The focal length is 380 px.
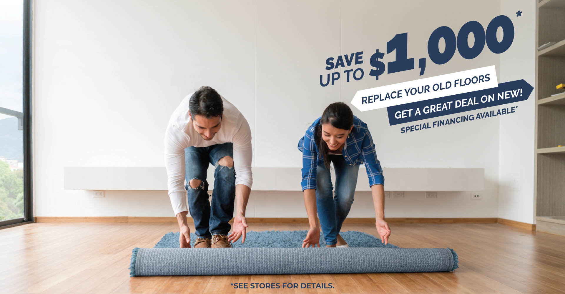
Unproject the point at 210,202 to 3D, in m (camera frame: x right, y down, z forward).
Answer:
(-0.77, 0.59, 4.09)

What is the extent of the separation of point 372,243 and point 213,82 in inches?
90.3

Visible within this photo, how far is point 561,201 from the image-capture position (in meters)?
3.44

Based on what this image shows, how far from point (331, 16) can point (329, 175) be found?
2.43m

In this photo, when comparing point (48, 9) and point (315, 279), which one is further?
point (48, 9)

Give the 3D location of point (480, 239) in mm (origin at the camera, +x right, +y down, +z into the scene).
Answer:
(1495, 700, 2881)

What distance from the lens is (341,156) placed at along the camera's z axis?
2.14 m

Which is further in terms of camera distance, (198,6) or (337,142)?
(198,6)

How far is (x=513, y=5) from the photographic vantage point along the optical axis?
3842 millimetres

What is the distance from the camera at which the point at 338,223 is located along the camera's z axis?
221 centimetres

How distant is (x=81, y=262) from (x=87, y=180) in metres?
1.77

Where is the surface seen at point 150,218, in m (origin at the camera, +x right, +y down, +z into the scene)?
(-1.33, 0.72, 3.84)

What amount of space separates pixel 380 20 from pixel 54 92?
3.43 m

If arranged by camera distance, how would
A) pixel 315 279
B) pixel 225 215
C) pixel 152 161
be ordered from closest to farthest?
1. pixel 315 279
2. pixel 225 215
3. pixel 152 161

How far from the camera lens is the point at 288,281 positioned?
163 cm

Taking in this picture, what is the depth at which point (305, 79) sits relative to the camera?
3924mm

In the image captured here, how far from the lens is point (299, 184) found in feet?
11.6

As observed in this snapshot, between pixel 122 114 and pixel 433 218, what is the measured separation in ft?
11.0

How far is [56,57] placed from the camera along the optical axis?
12.7ft

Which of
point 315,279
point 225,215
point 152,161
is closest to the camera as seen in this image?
point 315,279

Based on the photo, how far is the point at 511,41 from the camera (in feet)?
12.7

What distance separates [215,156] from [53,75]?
9.14 ft

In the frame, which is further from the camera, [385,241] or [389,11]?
[389,11]
